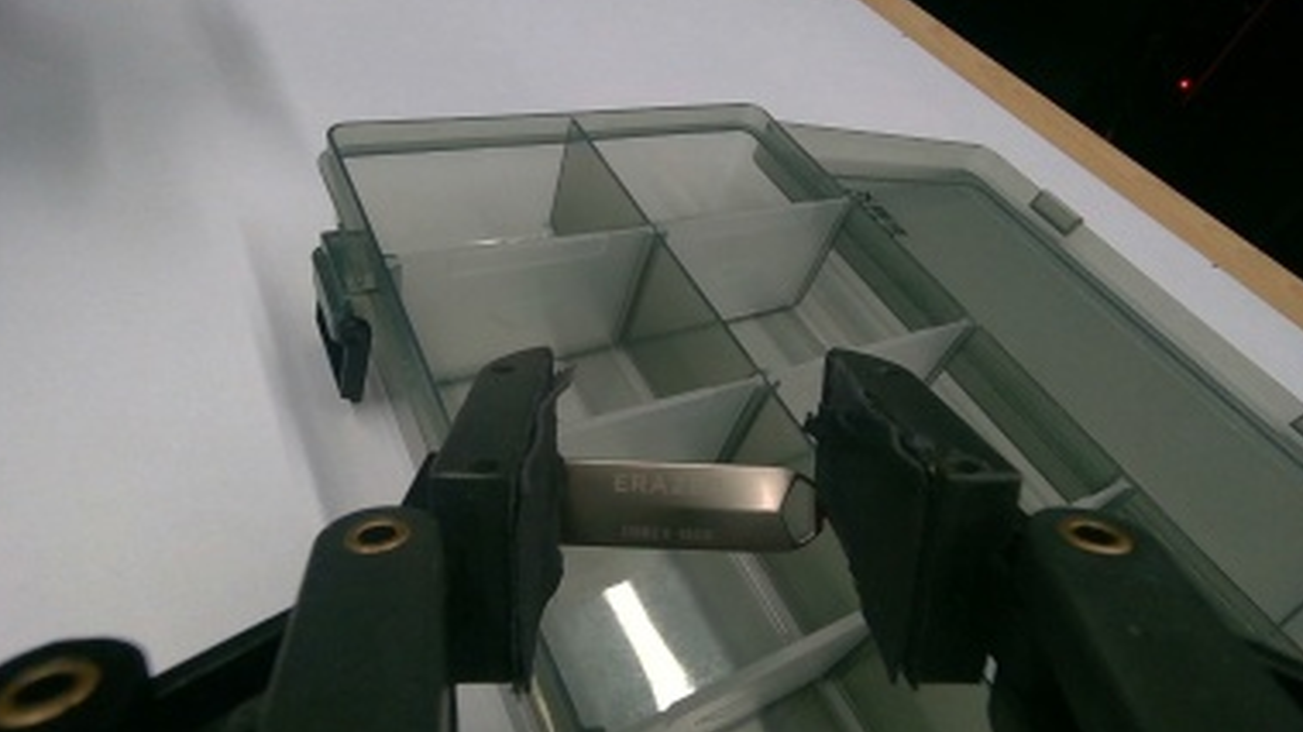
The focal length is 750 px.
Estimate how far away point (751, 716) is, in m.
0.145
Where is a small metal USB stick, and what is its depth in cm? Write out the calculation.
Location: (679, 506)
Endpoints: (564, 502), (815, 510)
Apparent span = √((815 - 564)² + (510 - 502)²) = 251 px
Physical span ≈ 3.0 cm
Distance from the camera = focal length × physical span / apparent span = 750 × 3.0 / 251 = 9.0 cm
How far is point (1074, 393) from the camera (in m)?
0.237
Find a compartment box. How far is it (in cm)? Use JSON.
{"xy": [706, 311], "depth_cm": 16.4}
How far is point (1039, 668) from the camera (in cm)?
6.2
